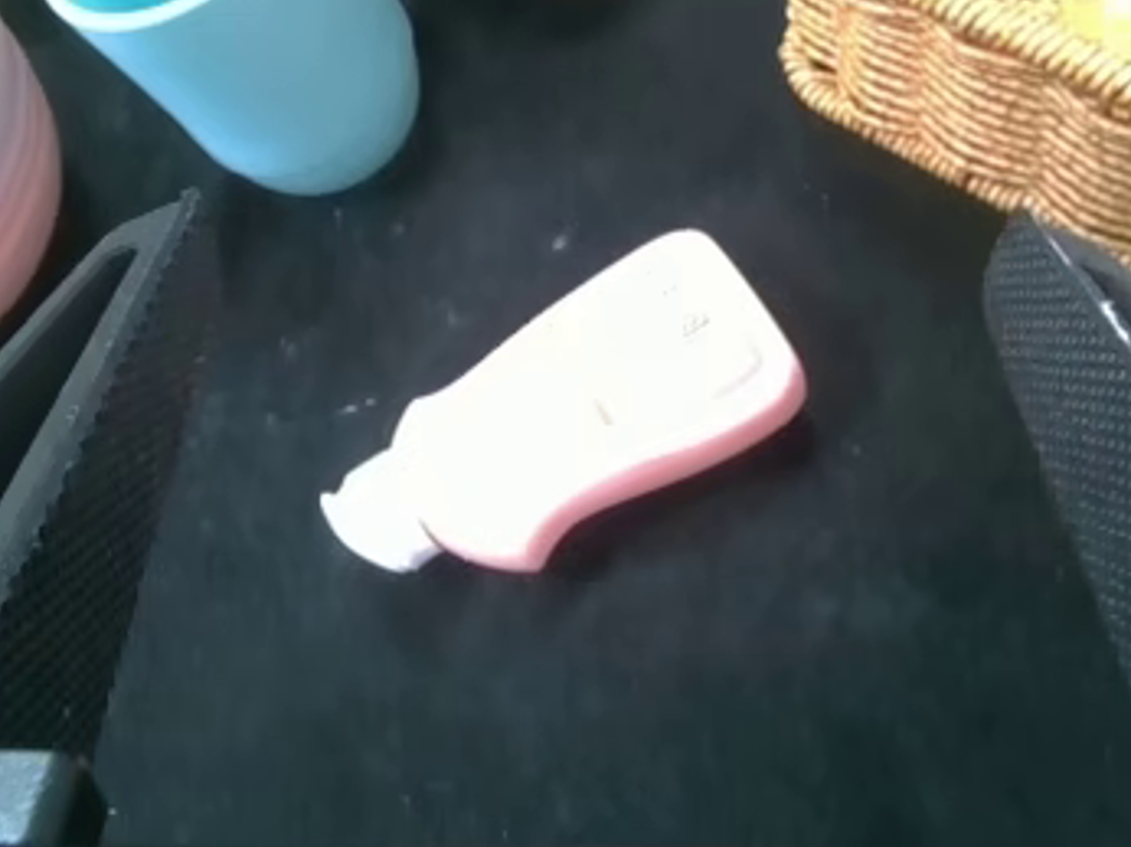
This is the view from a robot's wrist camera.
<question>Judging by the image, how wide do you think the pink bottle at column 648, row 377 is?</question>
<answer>Somewhere near 4.5 cm.</answer>
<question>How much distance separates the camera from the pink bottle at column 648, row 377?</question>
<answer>Maybe 24.4 cm.</answer>
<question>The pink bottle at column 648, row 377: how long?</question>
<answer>Best guess, 10.9 cm.</answer>
